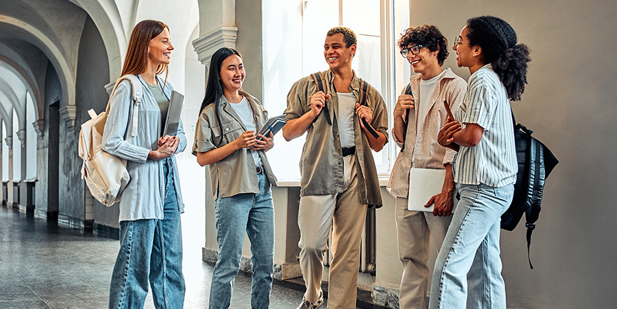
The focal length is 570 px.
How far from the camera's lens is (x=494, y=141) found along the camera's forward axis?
8.16 ft

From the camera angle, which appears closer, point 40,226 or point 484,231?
point 484,231

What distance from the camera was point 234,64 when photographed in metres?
3.09

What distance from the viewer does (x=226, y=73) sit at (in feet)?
10.2

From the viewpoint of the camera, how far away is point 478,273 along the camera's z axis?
102 inches

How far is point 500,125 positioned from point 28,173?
21.6 m

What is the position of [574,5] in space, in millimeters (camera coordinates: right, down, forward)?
(1399, -782, 3018)

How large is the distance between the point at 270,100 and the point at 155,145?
3171mm

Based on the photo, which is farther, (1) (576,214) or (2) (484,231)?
(1) (576,214)

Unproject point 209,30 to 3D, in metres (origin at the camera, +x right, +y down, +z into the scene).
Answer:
(-1.11, -1.39, 6.43)

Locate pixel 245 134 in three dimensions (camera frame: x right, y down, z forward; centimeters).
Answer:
(-33, -10, 300)

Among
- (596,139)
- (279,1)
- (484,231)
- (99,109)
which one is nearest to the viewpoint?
(484,231)

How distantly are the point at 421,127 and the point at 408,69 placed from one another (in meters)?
1.46

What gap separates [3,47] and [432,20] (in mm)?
15978

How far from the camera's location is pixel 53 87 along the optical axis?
15805 mm

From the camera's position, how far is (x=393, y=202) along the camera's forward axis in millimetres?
4238

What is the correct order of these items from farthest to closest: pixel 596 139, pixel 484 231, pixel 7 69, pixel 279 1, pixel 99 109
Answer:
pixel 7 69 > pixel 99 109 > pixel 279 1 > pixel 596 139 > pixel 484 231

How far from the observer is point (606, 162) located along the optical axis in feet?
9.42

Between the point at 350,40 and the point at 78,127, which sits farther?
the point at 78,127

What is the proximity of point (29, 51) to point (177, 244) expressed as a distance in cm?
1554

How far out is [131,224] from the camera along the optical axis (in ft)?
9.12

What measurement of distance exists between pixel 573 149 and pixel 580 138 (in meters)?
0.07

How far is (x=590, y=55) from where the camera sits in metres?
2.94
